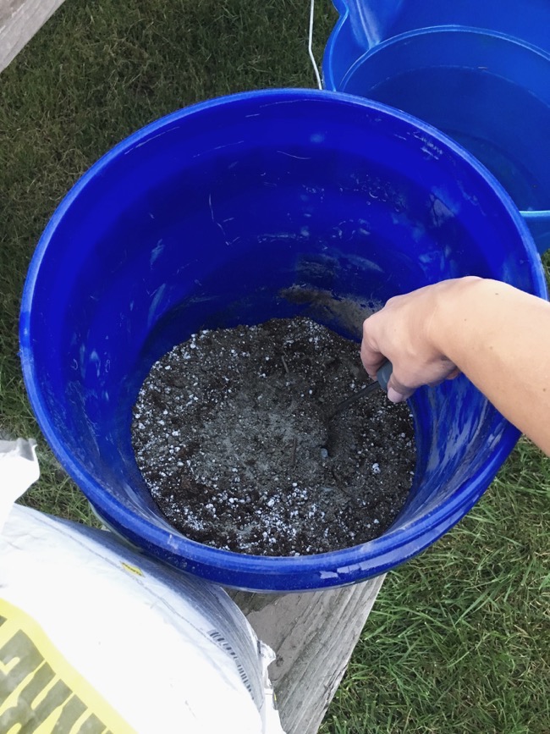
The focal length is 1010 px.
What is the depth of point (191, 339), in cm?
76.6
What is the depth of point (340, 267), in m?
0.730
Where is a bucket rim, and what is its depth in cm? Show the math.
Location: (244, 562)
Edge pixels: (214, 101), (303, 587)
Size in pixels = √((303 − 214)² + (587 − 101)²) = 494 px
True size ≈ 25.8 cm
Depth = focal length × true size / size in pixels = 1010 × 25.8 / 494 = 52.7 cm
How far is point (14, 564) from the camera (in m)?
0.512
